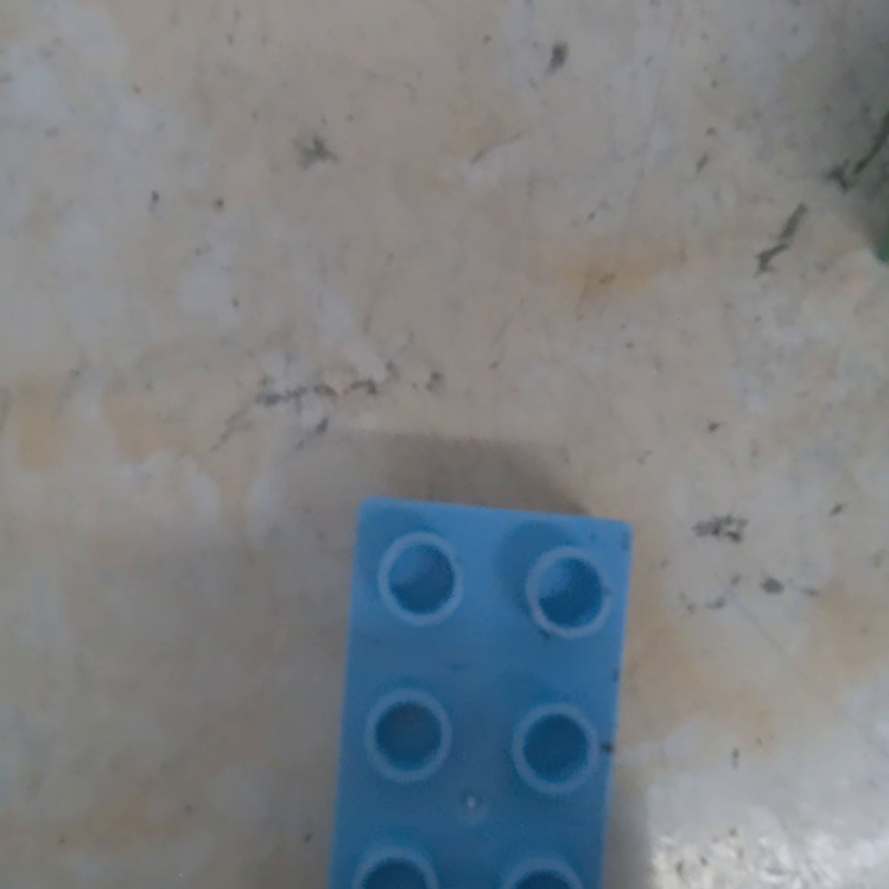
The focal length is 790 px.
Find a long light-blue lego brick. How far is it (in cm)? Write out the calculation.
Position in the image: (488, 596)
Endpoints: (338, 792), (605, 815)
Size in pixels = √((605 − 338)² + (815 − 792)²) = 268 px
Physical size ≈ 2.9 cm
Distance = focal length × physical size ÷ size in pixels = 790 × 2.9 ÷ 268 = 8.5 cm
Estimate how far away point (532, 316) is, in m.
0.107
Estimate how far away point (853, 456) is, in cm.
10.9
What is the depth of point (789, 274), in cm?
10.8
